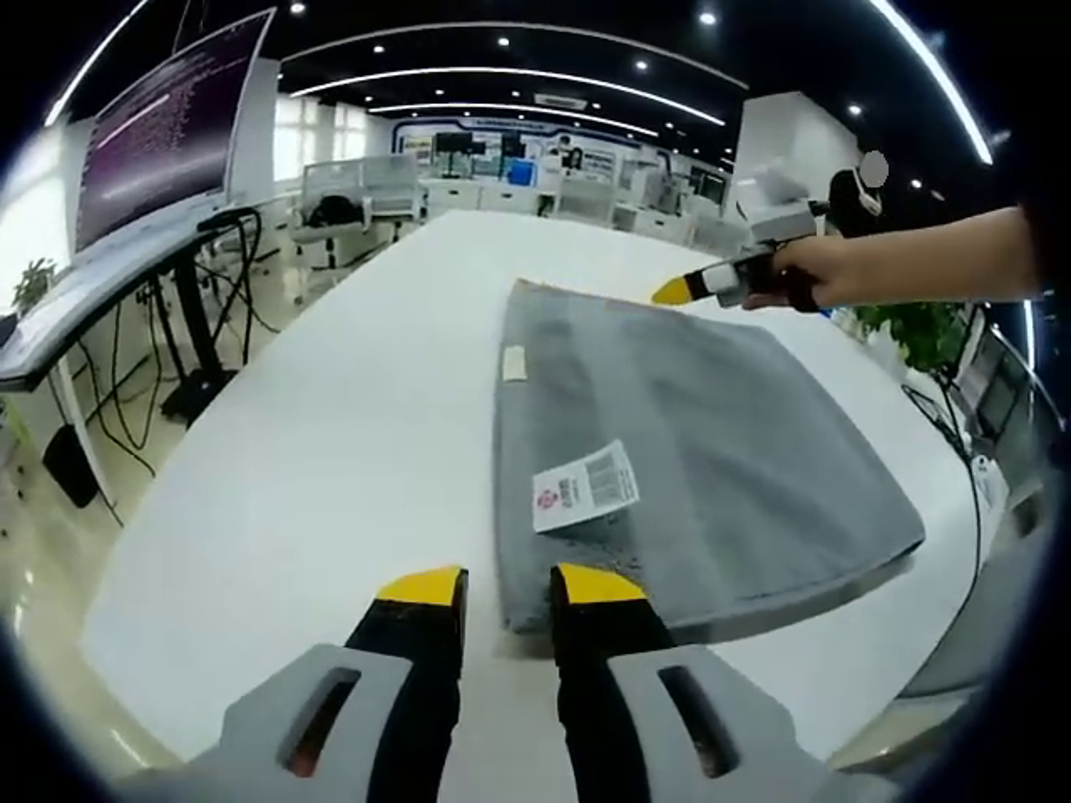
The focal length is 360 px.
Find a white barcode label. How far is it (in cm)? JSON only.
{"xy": [586, 485], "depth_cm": 14.8}
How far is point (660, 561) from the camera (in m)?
0.139
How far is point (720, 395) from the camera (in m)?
0.266
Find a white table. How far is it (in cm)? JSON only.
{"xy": [335, 419], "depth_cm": 19.1}
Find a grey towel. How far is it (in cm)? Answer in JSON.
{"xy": [703, 435], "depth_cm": 21.9}
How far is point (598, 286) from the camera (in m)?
0.450
